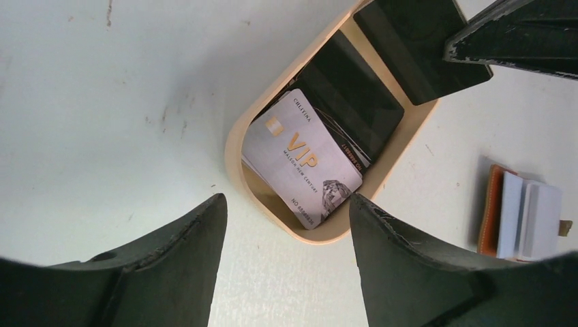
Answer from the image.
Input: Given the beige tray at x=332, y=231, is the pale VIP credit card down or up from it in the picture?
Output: up
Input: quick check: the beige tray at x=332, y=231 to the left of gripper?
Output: No.
